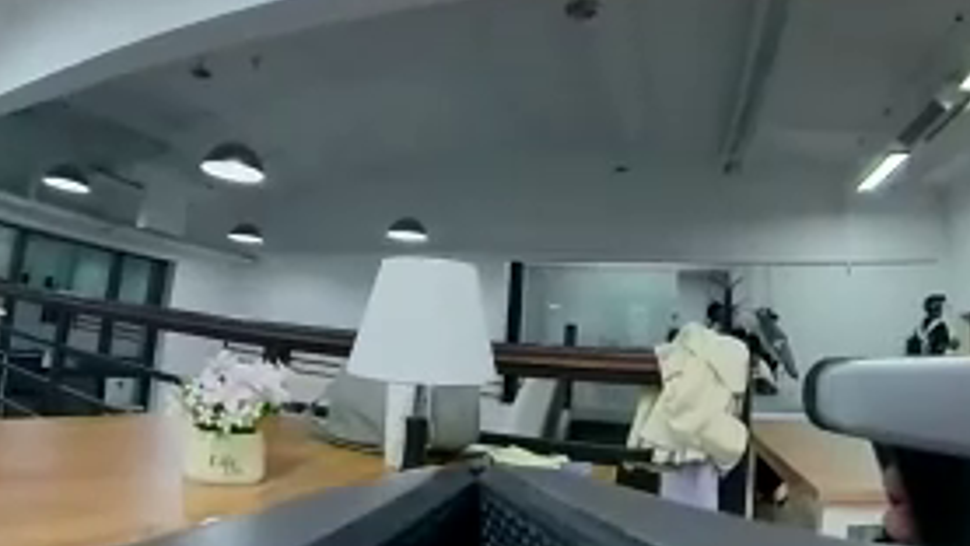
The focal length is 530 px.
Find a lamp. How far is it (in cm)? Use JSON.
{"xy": [418, 334], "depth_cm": 67.1}
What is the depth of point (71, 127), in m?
4.722
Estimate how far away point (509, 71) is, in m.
4.227
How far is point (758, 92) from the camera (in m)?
4.117
